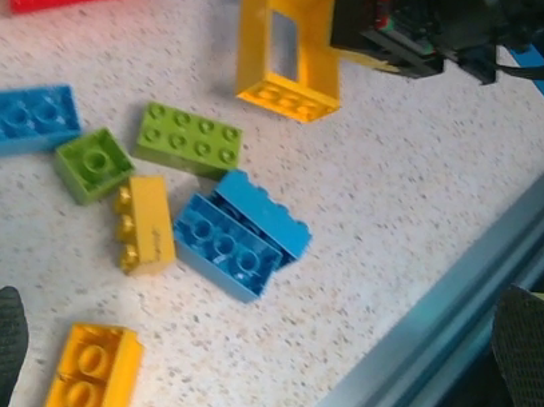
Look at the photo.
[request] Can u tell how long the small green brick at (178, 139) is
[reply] Around 0.063 meters long.
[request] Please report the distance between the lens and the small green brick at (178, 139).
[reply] About 0.316 meters.
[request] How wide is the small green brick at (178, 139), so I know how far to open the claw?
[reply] About 0.034 meters across.
